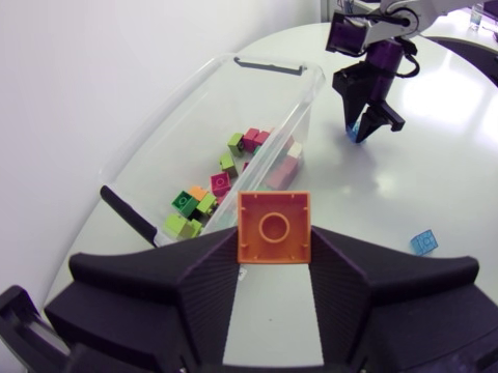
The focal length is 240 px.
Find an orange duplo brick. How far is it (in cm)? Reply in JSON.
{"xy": [275, 211], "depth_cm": 10.7}
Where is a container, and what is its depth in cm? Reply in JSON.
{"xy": [247, 92], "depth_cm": 39.0}
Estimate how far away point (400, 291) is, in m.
0.04
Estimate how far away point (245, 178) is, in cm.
19.8
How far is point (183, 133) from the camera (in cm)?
33.5
